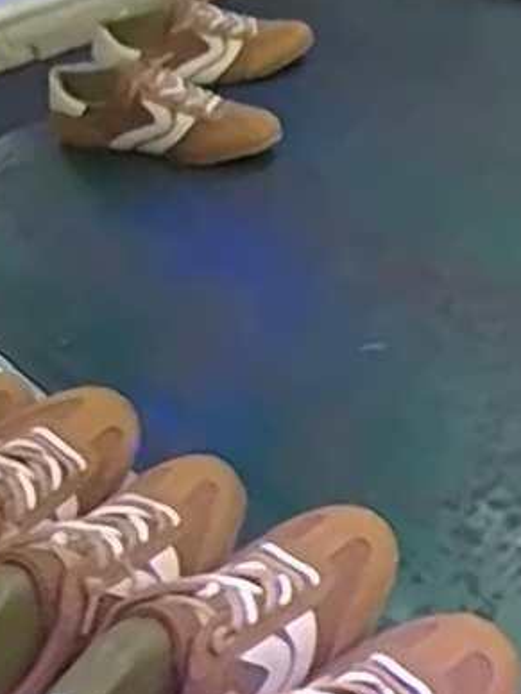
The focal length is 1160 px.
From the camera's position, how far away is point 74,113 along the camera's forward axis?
1225mm

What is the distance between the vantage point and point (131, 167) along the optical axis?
3.895 ft

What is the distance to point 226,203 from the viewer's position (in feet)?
3.522

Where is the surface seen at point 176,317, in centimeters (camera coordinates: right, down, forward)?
(-6.7, -2.4, 93.1)

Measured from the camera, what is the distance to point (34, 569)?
1.822 ft

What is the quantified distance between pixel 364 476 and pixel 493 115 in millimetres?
643

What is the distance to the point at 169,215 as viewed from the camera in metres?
1.057

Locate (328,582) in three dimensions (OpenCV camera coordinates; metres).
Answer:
(0.034, 0.118, 0.586)

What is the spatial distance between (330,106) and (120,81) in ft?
0.793

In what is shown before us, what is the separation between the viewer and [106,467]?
67.9cm

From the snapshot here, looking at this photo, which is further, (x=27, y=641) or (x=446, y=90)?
(x=446, y=90)

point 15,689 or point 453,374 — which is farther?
point 453,374

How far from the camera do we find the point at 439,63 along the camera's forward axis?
139.9 centimetres

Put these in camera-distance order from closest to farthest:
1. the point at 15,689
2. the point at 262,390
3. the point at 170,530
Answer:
the point at 15,689
the point at 170,530
the point at 262,390

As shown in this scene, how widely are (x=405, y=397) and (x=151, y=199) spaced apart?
0.385 metres

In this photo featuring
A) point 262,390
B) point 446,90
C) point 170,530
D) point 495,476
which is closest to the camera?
point 170,530

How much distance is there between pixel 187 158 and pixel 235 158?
0.164 feet

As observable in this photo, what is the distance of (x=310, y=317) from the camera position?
3.030 ft

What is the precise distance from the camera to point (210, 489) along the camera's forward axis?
65.9 cm

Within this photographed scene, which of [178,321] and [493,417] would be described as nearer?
[493,417]

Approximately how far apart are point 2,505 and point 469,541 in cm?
29.6

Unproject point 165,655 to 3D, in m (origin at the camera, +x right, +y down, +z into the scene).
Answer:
(-0.042, 0.135, 0.514)

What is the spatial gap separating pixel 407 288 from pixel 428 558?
12.24 inches
